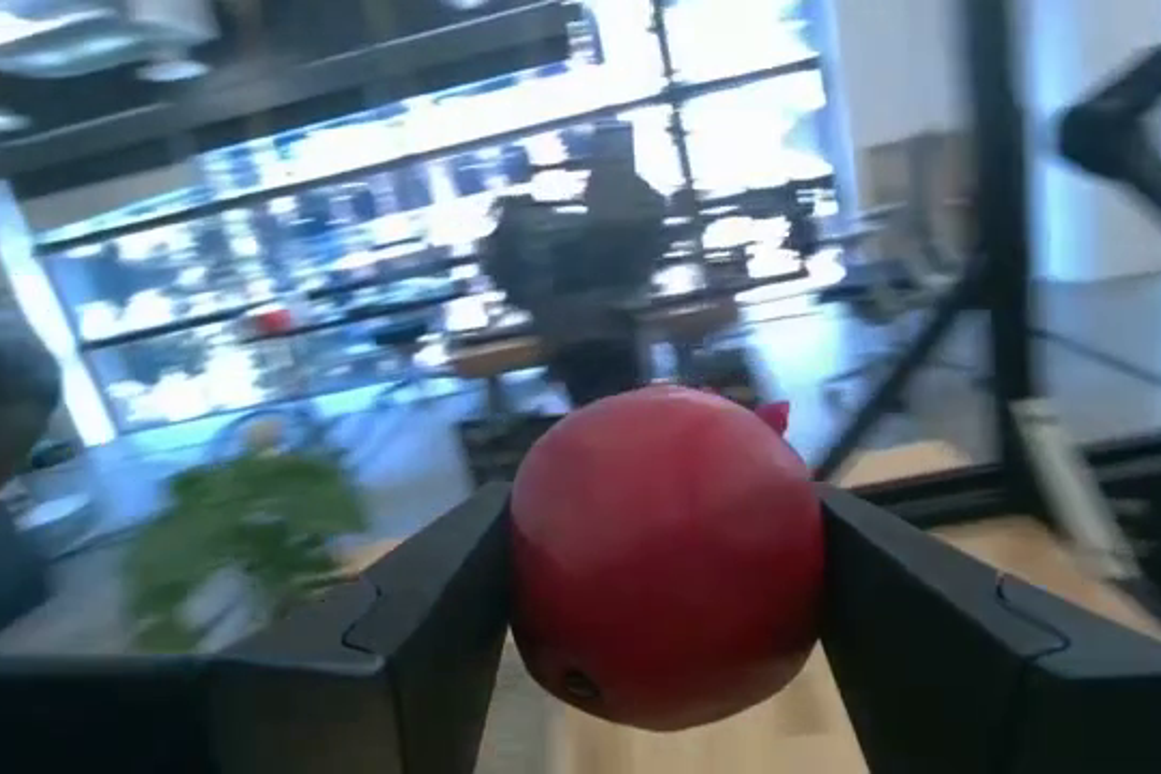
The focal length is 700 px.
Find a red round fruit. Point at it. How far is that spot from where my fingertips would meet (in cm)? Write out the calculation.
Where the fingertips would meet: pixel (669, 515), depth ≈ 11.0 cm
Red round fruit: pixel (665, 506), depth ≈ 8.5 cm
Ahead = object depth - fingertip depth = 8.5 - 11.0 = -2.5 cm
Right of the fingertips ≈ -0.3 cm
Down from the fingertips ≈ -0.5 cm
Distance = sqrt(ahead^2 + right^2 + down^2) = sqrt((-2.5)^2 + (-0.3)^2 + (-0.5)^2) = 2.6 cm
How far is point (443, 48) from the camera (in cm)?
394.5
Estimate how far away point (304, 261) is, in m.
4.190
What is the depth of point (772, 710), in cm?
46.9
